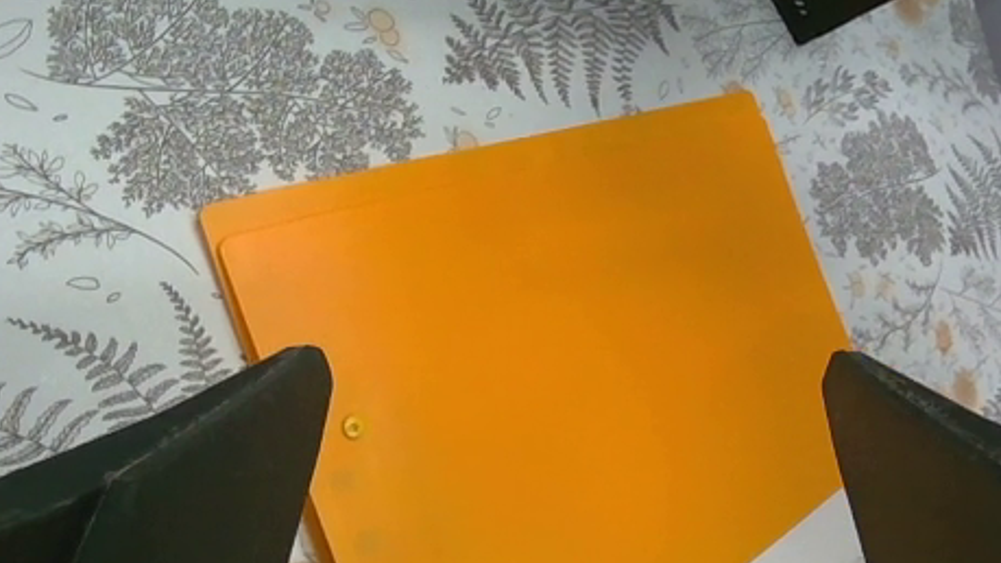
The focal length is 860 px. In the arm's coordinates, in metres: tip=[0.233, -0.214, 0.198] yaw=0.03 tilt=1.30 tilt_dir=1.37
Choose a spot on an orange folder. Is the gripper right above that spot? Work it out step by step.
Orange folder: pixel (579, 326)
Where the gripper would land: (249, 457)
Offset right in the image ≈ 0.129 m
Offset up in the image ≈ 0.065 m
Image right, in the arm's axes = (cos(yaw), sin(yaw)) = (cos(0.03), sin(0.03)) = (1.000, 0.030)
Image up, in the arm's axes = (-sin(yaw), cos(yaw)) = (-0.030, 1.000)
Move = offset right × image right + offset up × image up = 0.129 × (1.000, 0.030) + 0.065 × (-0.030, 1.000) = (0.127, 0.069) m
New position = tip + move = (0.233, -0.214) + (0.127, 0.069) = (0.360, -0.145) m
Length of the move = √(0.127² + 0.069²) = 0.145 m
Lined up (within 0.02 m)? 0.145 ≥ 0.02, so no
